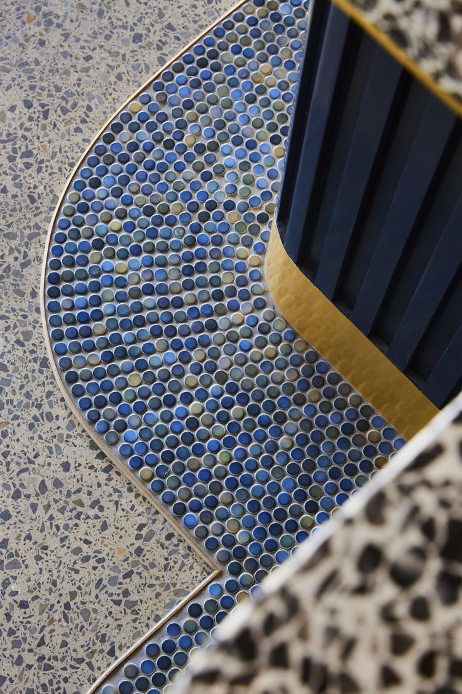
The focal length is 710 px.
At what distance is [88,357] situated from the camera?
908 millimetres

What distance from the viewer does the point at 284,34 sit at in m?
1.03

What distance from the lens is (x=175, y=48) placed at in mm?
1083

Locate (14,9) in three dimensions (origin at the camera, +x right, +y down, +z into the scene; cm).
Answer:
(-33, -52, 110)

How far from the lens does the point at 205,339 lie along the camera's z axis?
0.91 meters

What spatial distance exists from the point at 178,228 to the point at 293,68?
0.96 feet

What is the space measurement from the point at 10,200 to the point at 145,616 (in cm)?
59

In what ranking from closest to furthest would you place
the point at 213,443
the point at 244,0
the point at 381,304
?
the point at 381,304 → the point at 213,443 → the point at 244,0

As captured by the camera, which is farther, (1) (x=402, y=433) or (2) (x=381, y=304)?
(1) (x=402, y=433)

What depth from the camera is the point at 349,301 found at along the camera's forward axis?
0.79m

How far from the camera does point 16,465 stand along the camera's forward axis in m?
0.90

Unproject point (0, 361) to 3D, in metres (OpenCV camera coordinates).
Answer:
(-0.31, 0.02, 0.95)

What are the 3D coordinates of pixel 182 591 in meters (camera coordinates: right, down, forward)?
(-0.06, 0.29, 0.85)

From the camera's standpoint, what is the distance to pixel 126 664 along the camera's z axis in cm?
80

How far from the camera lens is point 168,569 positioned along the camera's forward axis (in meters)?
0.86

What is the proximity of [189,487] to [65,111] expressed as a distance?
23.2 inches

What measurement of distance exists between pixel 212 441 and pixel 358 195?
1.22ft

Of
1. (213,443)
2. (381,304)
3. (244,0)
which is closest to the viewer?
(381,304)

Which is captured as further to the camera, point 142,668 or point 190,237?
point 190,237

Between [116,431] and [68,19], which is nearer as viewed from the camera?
[116,431]

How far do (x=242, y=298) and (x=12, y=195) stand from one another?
37 cm

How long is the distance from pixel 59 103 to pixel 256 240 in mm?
382

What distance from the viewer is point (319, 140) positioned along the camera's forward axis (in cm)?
61
